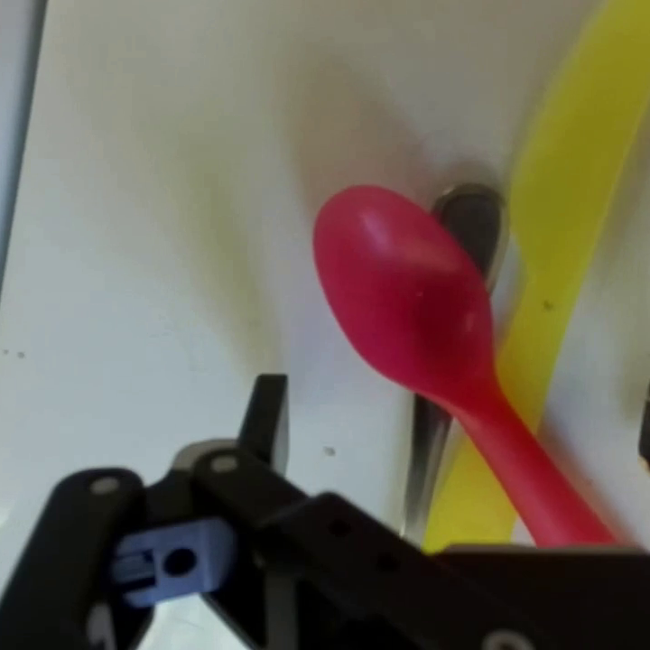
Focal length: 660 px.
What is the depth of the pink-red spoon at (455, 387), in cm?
16.1
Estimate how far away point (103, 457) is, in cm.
17.1
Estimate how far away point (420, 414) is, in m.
0.164
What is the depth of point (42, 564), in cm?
9.0
